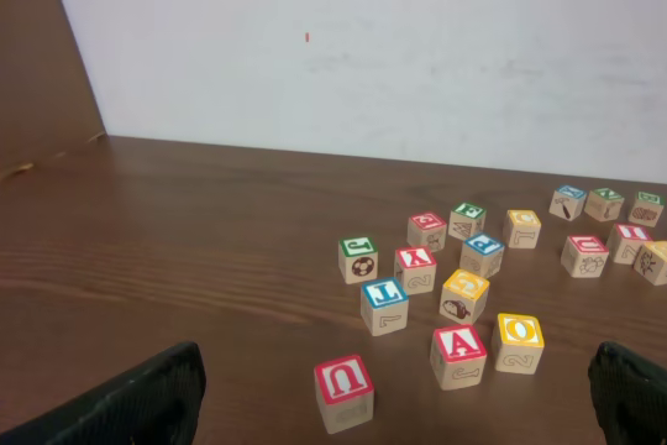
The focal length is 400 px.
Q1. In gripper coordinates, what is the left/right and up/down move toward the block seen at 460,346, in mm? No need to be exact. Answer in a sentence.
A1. Shift 45 millimetres to the right and 124 millimetres down.

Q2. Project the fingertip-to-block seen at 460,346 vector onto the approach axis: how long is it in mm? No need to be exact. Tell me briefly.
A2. 138 millimetres in the pointing direction.

